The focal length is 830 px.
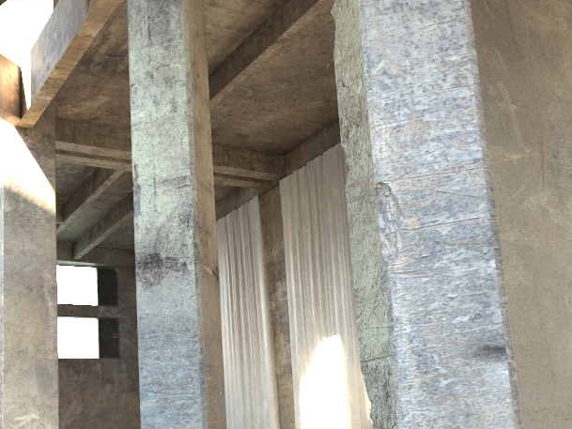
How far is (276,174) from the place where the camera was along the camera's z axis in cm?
2079

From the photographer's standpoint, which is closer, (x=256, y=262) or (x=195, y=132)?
(x=195, y=132)

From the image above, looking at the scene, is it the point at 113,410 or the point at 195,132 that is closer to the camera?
the point at 195,132

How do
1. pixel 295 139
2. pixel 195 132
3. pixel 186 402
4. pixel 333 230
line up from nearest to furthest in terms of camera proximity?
pixel 186 402 < pixel 195 132 < pixel 333 230 < pixel 295 139

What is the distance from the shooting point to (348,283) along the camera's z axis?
58.2 feet

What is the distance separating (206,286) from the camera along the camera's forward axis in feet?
12.9

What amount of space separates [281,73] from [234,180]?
465cm

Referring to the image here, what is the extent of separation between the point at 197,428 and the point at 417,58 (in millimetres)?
1994

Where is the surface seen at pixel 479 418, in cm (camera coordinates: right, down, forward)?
(51, 54, 214)

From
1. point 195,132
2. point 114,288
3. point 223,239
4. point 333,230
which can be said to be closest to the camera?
point 195,132

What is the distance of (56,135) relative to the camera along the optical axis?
18.0 metres

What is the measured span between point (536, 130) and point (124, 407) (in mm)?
24682

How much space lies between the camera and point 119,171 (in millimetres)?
19834

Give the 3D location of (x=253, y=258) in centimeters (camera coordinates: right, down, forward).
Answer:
(-86, 117, 2167)

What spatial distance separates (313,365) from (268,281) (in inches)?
126

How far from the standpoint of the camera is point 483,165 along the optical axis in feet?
7.67

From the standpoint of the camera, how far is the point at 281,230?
68.3ft

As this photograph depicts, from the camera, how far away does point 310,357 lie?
1875 cm

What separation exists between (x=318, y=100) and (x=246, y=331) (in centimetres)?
661

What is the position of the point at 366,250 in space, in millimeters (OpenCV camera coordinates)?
(358, 161, 3674)

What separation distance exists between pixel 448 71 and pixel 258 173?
59.7 ft

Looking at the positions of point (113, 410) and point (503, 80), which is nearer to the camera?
point (503, 80)

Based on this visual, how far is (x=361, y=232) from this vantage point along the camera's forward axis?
3.73m
